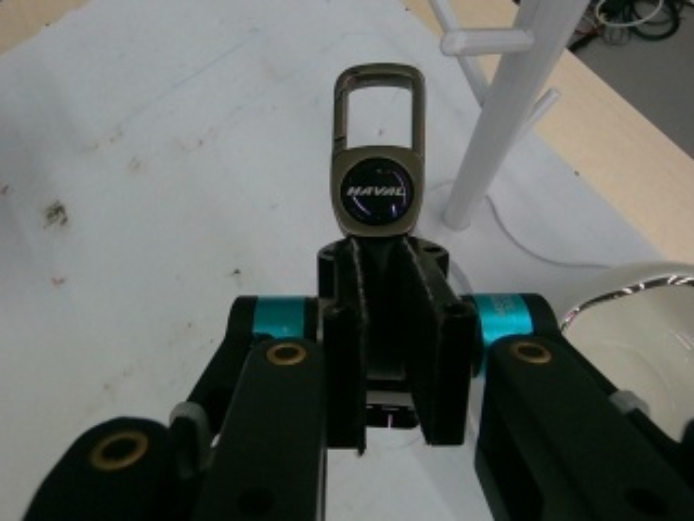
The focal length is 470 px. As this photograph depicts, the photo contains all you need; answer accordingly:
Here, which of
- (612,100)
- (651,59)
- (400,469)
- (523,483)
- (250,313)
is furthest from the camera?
(651,59)

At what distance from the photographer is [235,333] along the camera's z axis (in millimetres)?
89

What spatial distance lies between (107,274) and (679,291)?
1.186 ft

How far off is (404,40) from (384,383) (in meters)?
0.356

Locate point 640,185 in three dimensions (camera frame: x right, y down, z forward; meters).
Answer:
(0.211, -0.054, 0.345)

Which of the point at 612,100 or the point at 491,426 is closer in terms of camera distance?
the point at 491,426

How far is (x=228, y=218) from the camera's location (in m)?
0.355

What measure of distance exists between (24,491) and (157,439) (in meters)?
0.338

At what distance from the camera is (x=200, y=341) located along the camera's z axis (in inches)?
12.87

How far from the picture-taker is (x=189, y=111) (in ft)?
1.266

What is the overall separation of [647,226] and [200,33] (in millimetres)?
390

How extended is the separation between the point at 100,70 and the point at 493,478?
0.455 meters

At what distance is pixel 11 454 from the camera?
1.016ft

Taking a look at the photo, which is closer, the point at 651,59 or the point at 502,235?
the point at 502,235

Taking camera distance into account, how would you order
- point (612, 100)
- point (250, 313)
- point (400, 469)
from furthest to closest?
point (612, 100), point (400, 469), point (250, 313)

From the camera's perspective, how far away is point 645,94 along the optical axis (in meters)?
1.105

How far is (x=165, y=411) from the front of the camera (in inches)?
12.37

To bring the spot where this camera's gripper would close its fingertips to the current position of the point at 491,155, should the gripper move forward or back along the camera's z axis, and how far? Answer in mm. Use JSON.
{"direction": "forward", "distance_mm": 125}

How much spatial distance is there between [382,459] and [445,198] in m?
0.182

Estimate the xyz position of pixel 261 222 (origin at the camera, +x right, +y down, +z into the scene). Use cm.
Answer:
(-6.4, -2.8, 35.2)

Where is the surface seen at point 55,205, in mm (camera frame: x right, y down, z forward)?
(-233, -44, 366)

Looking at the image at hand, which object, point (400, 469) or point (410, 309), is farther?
point (400, 469)

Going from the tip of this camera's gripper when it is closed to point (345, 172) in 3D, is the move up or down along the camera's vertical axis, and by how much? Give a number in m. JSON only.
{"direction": "up", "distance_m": 0.030}

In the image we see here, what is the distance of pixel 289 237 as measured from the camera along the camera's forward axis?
347mm

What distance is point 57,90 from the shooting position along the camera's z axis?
1.312ft

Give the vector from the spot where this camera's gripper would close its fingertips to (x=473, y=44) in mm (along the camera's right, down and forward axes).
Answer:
(30, -66, 18)

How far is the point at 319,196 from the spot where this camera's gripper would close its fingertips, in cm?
25.1
